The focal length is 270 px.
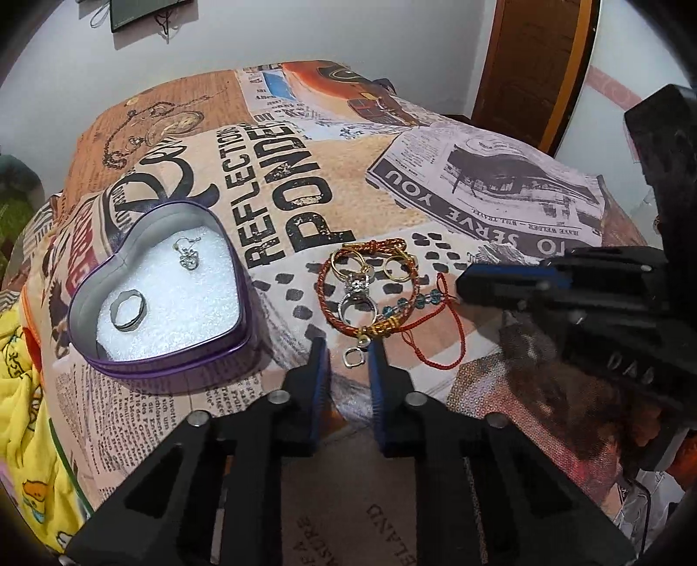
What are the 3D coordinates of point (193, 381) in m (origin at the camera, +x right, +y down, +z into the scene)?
(-0.067, 0.043, 0.095)

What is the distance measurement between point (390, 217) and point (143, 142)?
1.650 ft

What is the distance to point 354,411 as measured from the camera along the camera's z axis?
10.3cm

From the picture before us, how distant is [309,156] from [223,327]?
0.512ft

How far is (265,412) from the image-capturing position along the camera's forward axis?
70 mm

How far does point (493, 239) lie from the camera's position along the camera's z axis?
190 mm

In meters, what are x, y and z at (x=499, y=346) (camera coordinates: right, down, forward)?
(0.083, 0.037, 0.130)

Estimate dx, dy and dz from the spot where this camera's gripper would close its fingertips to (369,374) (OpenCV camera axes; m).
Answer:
(0.009, 0.006, -0.019)

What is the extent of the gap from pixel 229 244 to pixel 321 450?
0.095 meters

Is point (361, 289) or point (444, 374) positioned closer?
point (444, 374)

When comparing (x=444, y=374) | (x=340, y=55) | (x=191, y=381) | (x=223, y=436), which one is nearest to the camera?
(x=223, y=436)

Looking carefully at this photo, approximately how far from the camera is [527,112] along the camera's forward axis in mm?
1244

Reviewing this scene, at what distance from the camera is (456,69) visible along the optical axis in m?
1.388

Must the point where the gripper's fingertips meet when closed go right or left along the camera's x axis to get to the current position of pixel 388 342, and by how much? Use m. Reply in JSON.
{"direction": "right", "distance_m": 0.019}

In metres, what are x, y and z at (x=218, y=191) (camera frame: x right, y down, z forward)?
(-0.097, -0.066, 0.173)

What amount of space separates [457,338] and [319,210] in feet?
0.385

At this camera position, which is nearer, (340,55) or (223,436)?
(223,436)

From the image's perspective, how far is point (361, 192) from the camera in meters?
0.189

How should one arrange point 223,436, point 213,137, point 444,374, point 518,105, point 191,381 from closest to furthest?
point 223,436 → point 191,381 → point 444,374 → point 213,137 → point 518,105

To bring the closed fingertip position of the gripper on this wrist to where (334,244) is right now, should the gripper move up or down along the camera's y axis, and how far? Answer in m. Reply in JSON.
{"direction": "up", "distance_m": 0.057}

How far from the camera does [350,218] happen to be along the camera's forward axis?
176mm

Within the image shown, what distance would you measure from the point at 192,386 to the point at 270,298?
61mm

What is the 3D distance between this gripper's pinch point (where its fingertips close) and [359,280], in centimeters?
4.1

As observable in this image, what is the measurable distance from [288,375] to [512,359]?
0.387 feet

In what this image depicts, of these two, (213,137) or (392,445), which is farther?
(213,137)

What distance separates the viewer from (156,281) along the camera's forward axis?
107 millimetres

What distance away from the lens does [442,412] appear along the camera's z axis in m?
0.070
